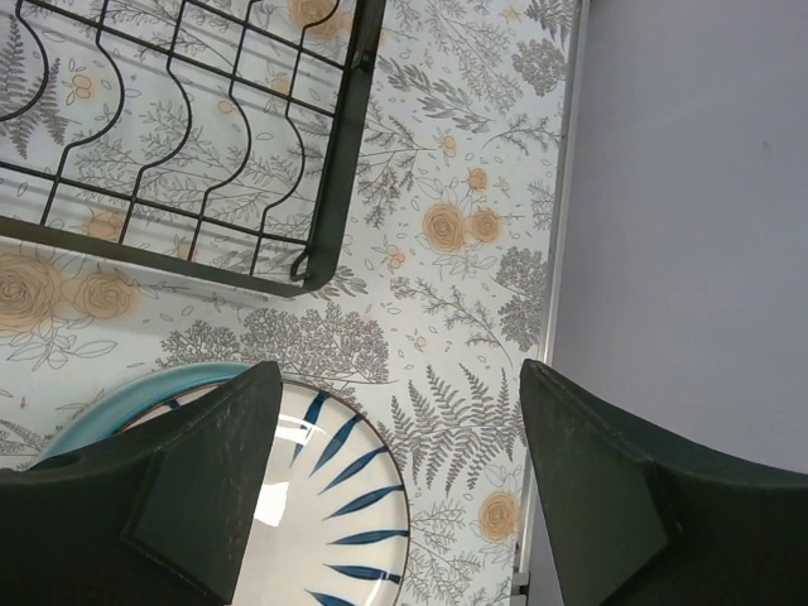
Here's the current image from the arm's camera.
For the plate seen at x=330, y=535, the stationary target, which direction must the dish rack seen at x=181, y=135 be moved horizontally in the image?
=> right
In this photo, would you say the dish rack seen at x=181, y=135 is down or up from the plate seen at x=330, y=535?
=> up
